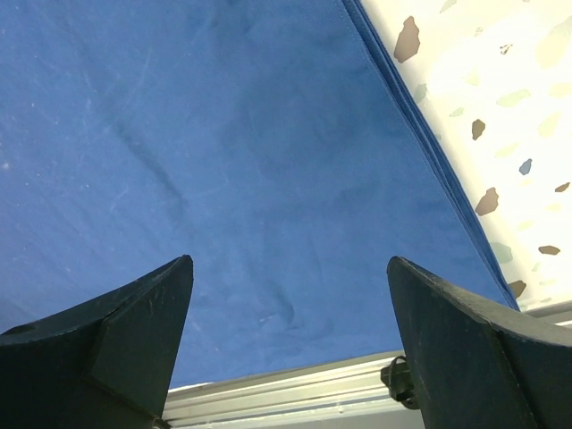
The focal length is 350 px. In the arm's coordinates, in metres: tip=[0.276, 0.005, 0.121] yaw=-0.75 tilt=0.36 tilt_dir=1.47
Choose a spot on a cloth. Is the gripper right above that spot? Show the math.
Cloth: pixel (224, 161)
Where the gripper would land: (326, 161)
Offset right in the image: about -0.073 m
Offset up in the image: about -0.008 m
Image right, in the arm's axes = (cos(yaw), sin(yaw)) = (cos(-0.75), sin(-0.75)) = (0.732, -0.682)
Image up, in the arm's axes = (-sin(yaw), cos(yaw)) = (0.682, 0.732)
Move = offset right * image right + offset up * image up = -0.073 * (0.732, -0.682) + (-0.008) * (0.682, 0.732) = (-0.059, 0.044) m
Goal = tip + move = (0.276, 0.005) + (-0.059, 0.044) = (0.217, 0.049) m
Length of the move = sqrt((-0.059)^2 + 0.044^2) = 0.074 m
Lined up (within 0.02 m)? 0.074 >= 0.02, so no
